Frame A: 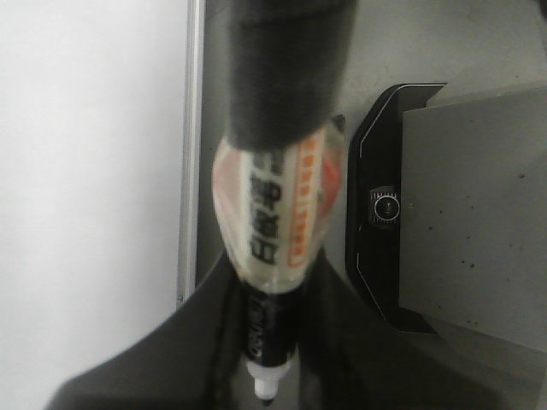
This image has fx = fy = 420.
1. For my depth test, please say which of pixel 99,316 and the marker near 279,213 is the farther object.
pixel 99,316
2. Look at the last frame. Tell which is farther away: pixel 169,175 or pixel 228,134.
pixel 169,175
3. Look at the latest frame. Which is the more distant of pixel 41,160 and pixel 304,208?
pixel 41,160
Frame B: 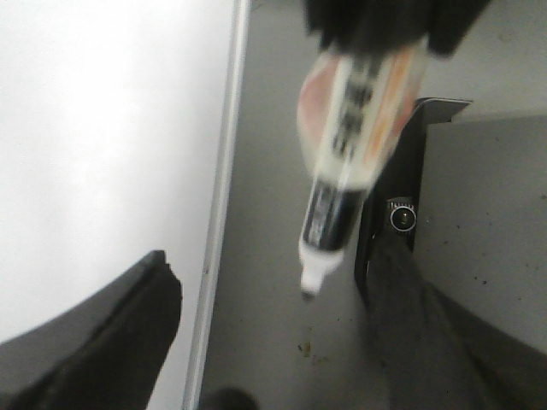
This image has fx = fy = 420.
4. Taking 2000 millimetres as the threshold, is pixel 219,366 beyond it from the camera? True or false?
false
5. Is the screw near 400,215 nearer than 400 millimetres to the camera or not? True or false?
false
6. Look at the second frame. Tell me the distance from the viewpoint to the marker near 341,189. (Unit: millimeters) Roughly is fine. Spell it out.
one hundred three millimetres
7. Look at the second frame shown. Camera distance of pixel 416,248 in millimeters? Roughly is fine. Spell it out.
eight hundred seventeen millimetres
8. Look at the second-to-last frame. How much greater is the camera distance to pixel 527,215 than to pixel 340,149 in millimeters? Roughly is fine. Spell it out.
three hundred eighty-seven millimetres
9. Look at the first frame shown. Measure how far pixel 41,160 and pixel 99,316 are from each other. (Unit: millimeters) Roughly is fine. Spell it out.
one hundred sixteen millimetres
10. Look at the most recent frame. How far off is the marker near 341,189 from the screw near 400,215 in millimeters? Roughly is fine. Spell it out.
seven hundred ninety-three millimetres
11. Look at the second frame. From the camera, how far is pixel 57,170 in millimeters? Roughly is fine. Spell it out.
two hundred sixty-seven millimetres
